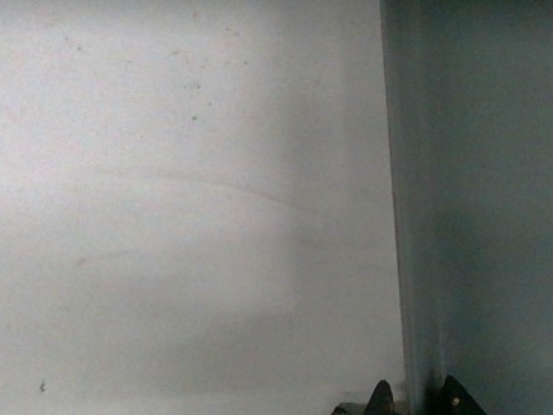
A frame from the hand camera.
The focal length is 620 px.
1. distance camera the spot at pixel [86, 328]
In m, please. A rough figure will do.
0.10
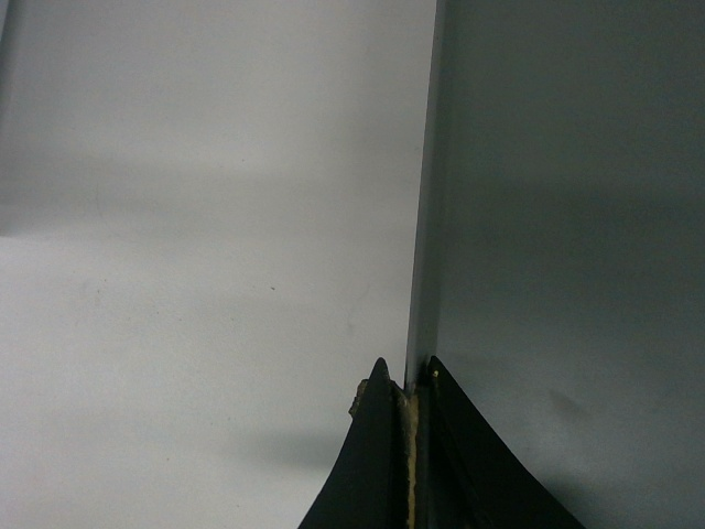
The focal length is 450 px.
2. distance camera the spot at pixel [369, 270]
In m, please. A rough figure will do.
0.16
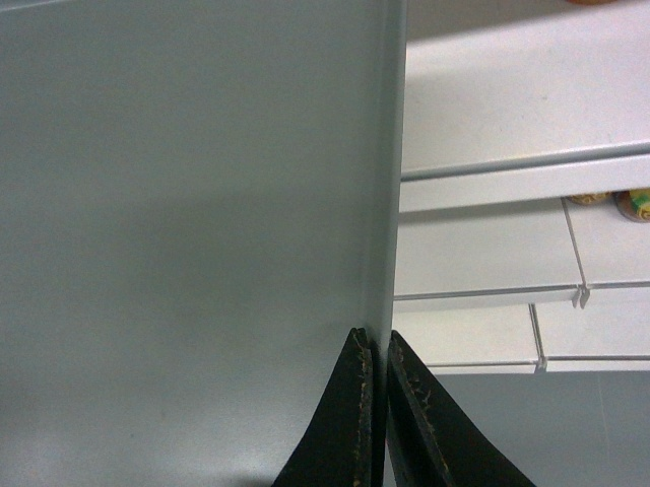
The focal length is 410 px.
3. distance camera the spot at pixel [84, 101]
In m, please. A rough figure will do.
0.16
